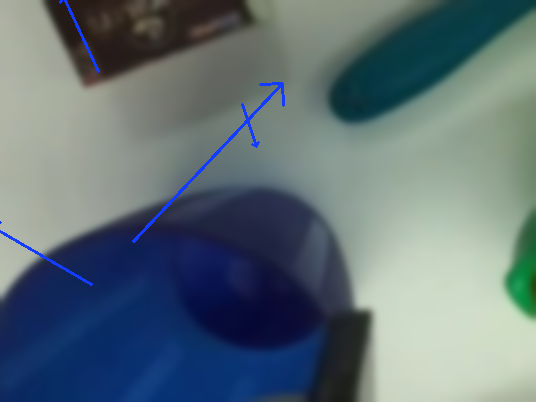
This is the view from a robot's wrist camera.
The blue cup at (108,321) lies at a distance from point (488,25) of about 12.3 cm.
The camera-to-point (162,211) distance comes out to 20.7 cm.
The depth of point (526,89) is 22.8 cm.
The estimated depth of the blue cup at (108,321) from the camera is 23.7 cm.
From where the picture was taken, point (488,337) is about 25.0 cm away.
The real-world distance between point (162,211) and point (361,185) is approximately 6.3 cm.
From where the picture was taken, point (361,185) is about 24.5 cm away.
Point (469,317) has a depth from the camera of 24.9 cm.
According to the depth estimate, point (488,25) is 21.6 cm from the camera.
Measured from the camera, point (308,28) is 23.7 cm away.
